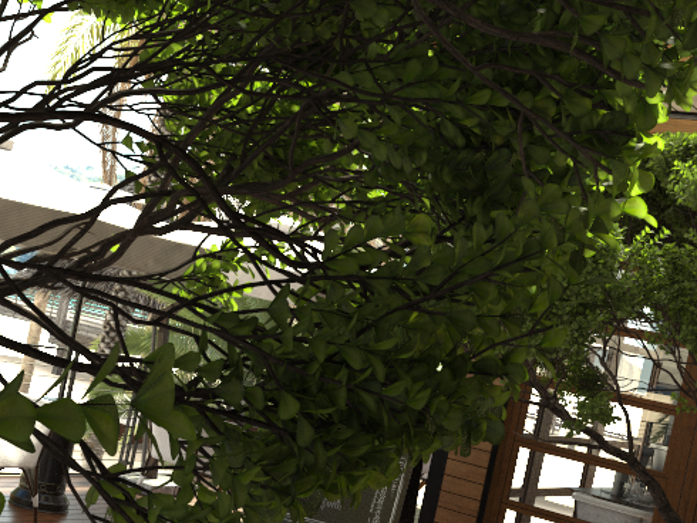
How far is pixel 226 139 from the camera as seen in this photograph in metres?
1.81

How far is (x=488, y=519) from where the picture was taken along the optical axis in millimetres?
9051

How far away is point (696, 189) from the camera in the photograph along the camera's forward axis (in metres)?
4.60

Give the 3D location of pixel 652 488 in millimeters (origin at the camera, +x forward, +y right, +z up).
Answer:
(5402, 1262, -952)

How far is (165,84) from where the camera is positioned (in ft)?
5.84

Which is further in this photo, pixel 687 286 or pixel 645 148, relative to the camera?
pixel 687 286

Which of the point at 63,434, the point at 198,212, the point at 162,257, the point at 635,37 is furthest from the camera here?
the point at 162,257

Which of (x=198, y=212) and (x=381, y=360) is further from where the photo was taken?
(x=198, y=212)

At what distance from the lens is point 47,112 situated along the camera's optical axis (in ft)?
3.39

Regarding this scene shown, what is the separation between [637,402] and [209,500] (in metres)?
7.89

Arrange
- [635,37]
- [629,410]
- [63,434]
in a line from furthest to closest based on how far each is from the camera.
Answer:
[629,410] > [635,37] > [63,434]

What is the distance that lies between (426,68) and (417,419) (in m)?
0.38

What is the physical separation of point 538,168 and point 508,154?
0.11 m

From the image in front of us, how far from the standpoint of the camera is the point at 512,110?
1.21 m

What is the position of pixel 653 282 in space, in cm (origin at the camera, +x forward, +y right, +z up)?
(439, 102, -7)

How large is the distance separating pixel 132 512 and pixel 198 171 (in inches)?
12.4

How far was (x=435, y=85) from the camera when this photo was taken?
120 centimetres

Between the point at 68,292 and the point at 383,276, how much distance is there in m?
24.6

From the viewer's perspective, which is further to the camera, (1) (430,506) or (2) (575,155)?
(1) (430,506)

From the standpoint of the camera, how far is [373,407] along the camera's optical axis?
0.90 metres

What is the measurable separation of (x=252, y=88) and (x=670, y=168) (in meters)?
3.35

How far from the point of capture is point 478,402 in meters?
0.89

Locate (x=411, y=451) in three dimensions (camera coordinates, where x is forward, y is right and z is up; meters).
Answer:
(0.93, 0.05, -0.14)
